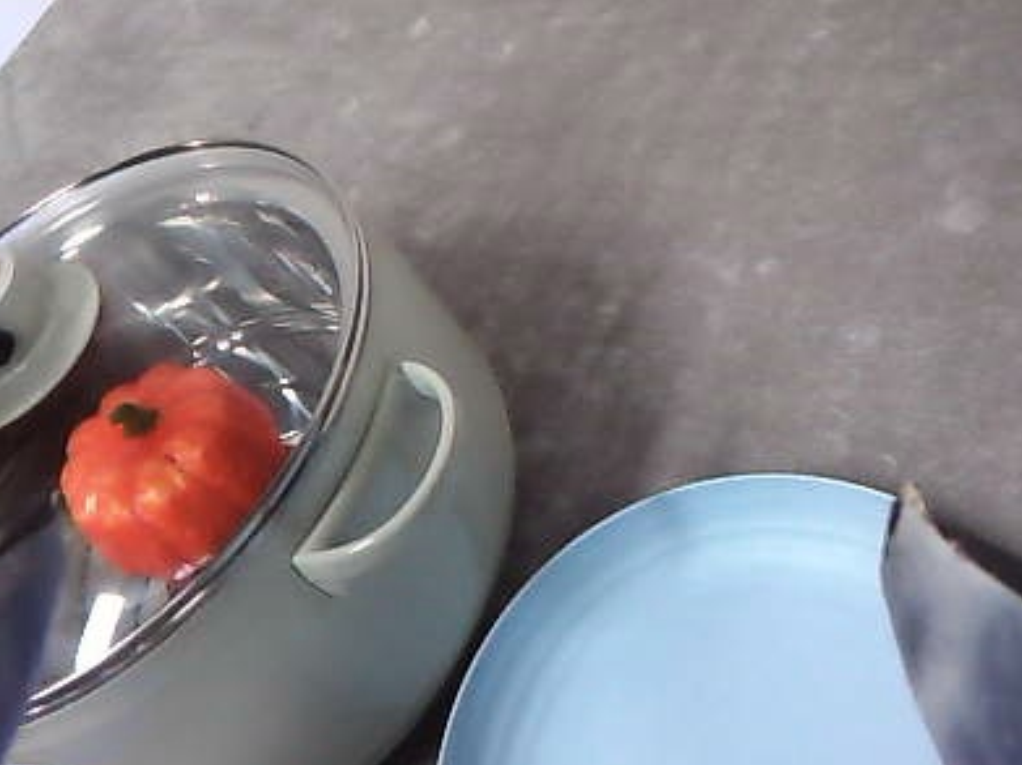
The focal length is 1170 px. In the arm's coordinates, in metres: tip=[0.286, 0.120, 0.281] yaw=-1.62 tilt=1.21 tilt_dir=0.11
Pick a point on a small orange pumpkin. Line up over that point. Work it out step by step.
Small orange pumpkin: at (171, 466)
Going straight down, the gripper lands: below the image
Offset right in the image ≈ -0.181 m
Offset up in the image ≈ 0.181 m
Image right, in the arm's axes = (cos(yaw), sin(yaw)) = (cos(-1.62), sin(-1.62)) = (-0.049, -0.999)
Image up, in the arm's axes = (-sin(yaw), cos(yaw)) = (0.999, -0.049)
Move = offset right · image right + offset up · image up = -0.181 · (-0.049, -0.999) + 0.181 · (0.999, -0.049) = (0.190, 0.172) m
New position = tip + move = (0.286, 0.120) + (0.190, 0.172) = (0.476, 0.292) m
Length of the move = √(0.190² + 0.172²) = 0.256 m
Lined up to begin with (within 0.02 m)? 0.256 ≥ 0.02, so no
